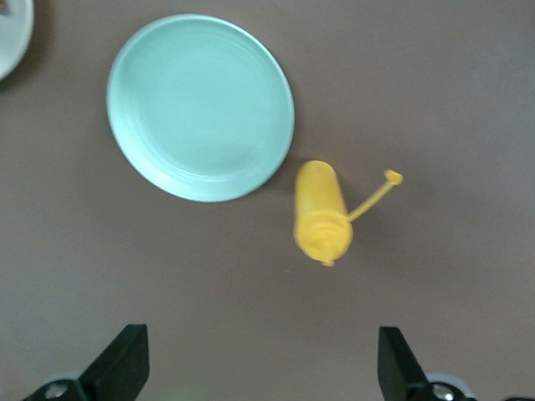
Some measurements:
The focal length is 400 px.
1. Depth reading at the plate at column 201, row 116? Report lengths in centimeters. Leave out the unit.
44.1
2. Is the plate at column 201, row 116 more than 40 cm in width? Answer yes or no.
No
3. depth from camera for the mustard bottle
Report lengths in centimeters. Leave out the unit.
33.6
